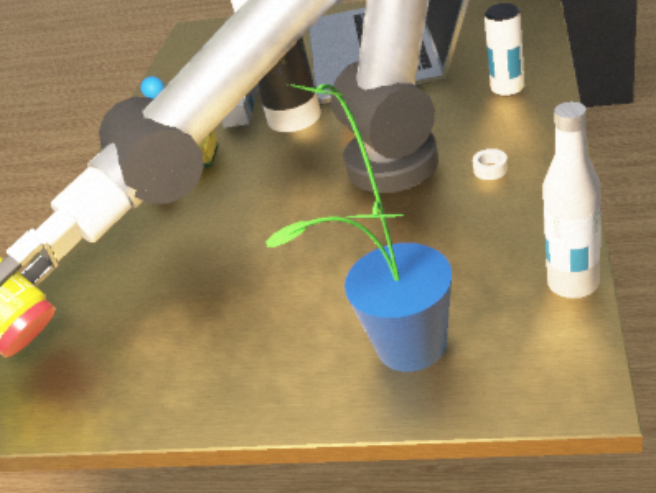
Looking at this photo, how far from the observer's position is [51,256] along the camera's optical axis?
3.372ft

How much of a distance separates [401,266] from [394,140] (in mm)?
278

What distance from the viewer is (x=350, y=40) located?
1.490 m

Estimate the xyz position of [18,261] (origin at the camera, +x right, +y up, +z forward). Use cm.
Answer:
(-34.3, -1.6, 94.8)

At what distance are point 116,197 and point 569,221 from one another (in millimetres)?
545

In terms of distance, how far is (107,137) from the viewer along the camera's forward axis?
106.6 cm

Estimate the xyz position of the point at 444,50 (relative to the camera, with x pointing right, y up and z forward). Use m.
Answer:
(0.191, 0.323, 1.333)

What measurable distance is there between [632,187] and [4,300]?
1.900 meters

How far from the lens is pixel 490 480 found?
172.8 centimetres

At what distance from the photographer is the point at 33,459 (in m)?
0.913

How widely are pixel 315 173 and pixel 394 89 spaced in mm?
211

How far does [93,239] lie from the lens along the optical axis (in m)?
1.033

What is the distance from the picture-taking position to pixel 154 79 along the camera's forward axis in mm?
1463

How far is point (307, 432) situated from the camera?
0.849 m

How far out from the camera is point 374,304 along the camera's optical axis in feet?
2.707

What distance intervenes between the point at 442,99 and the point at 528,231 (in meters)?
0.361

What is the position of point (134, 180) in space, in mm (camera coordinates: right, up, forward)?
(-236, 81, 1030)
